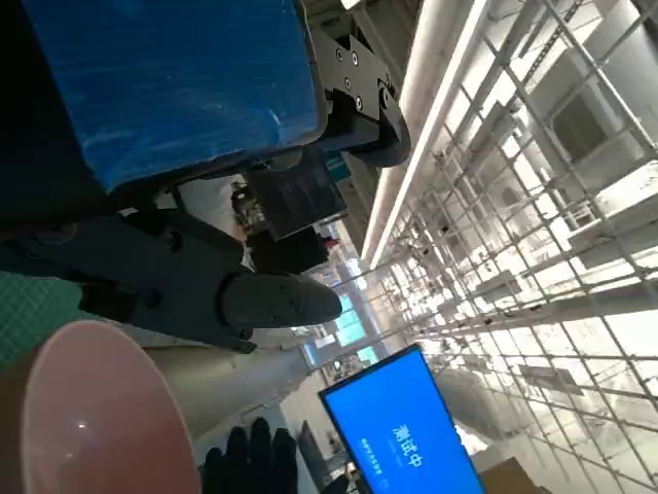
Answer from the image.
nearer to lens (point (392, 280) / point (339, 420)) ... Point (339, 420)
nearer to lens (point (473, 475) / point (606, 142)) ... Point (473, 475)
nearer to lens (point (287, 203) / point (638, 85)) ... Point (287, 203)
